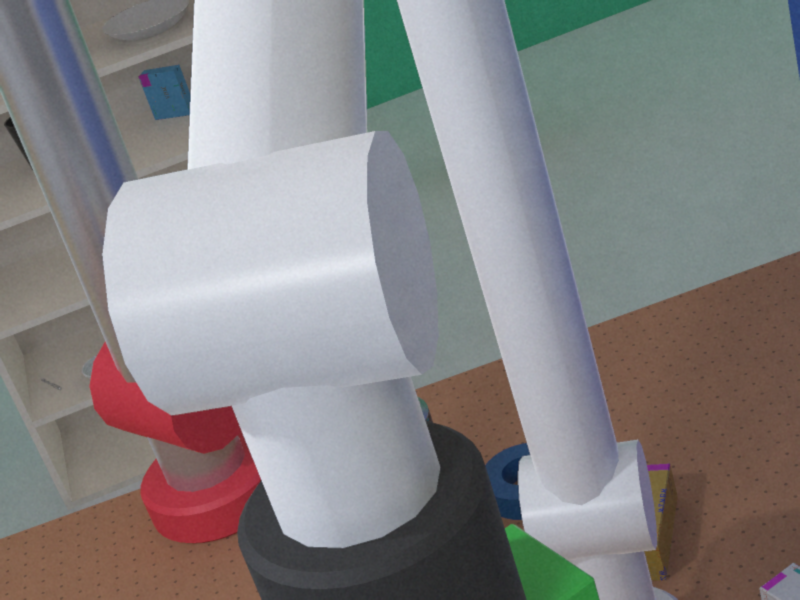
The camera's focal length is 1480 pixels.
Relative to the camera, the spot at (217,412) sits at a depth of 108.6cm.
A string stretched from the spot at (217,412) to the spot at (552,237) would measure 43.1cm.
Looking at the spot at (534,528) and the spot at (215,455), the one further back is the spot at (215,455).
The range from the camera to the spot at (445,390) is 120.6cm.
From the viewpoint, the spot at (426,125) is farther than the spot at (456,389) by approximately 276.8cm.
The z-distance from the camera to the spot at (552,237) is 72.6cm.
